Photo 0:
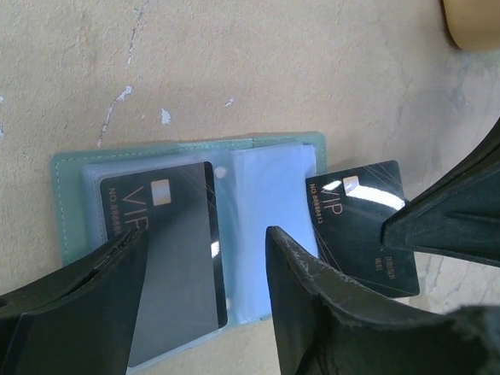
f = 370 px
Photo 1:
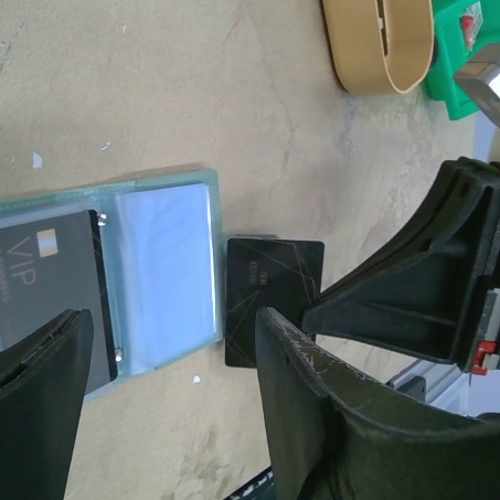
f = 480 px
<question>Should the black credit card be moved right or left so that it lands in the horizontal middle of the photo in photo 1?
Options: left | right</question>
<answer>right</answer>
